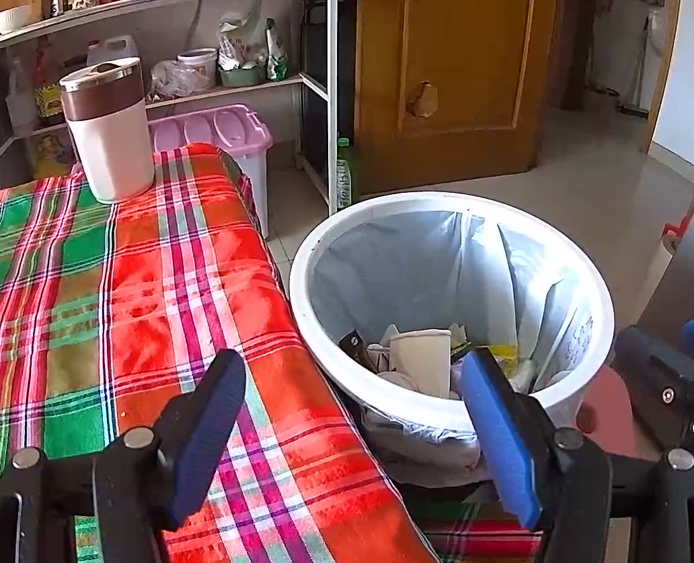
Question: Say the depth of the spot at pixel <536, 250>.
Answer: 34.9 cm

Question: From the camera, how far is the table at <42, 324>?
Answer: 24.2 cm

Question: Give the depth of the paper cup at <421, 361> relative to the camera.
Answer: 30.6 cm

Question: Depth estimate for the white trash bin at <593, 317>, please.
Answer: 26.6 cm

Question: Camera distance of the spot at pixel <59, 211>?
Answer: 36.1 cm

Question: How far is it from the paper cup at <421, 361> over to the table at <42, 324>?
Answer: 28.7 cm

